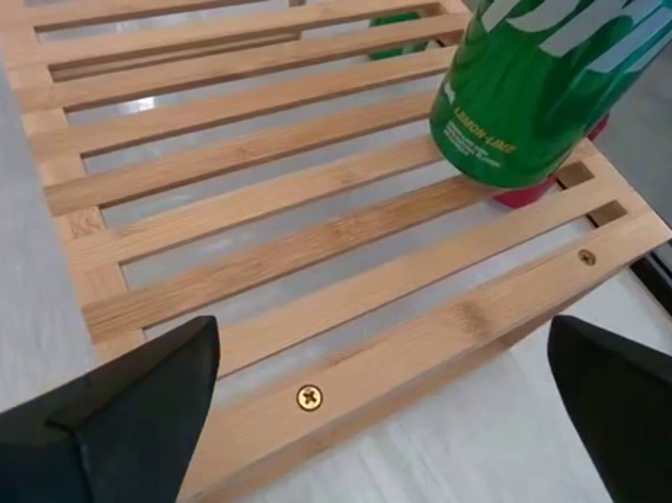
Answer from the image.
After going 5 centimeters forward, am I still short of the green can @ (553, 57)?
yes
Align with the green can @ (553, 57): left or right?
right
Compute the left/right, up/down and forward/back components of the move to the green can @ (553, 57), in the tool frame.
right: 5.9 centimeters, up: 6.4 centimeters and forward: 7.8 centimeters
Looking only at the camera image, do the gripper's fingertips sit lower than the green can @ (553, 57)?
yes
